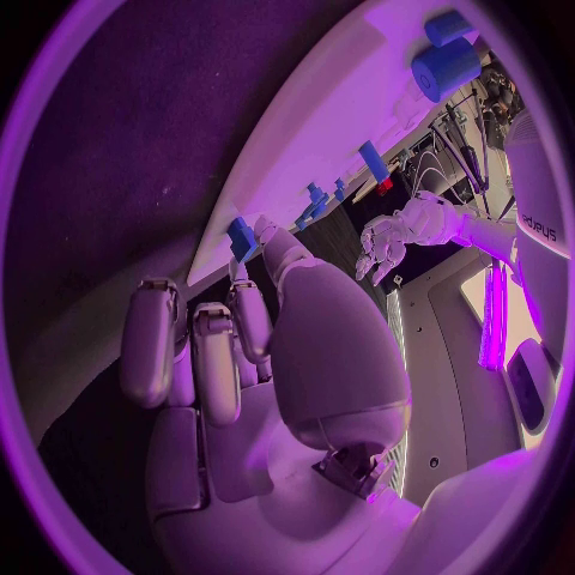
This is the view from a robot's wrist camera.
How much is the distance from the small blue plastic block at (242, 237) to the surface at (369, 133)?
Answer: 14.1 centimeters
Give the depth of the small blue plastic block at (242, 237) relative to the camera.
Answer: 12.7 centimeters
Tell me which of the surface at (243, 163) and the surface at (369, 206) sits nearer to the lens.
Answer: the surface at (243, 163)
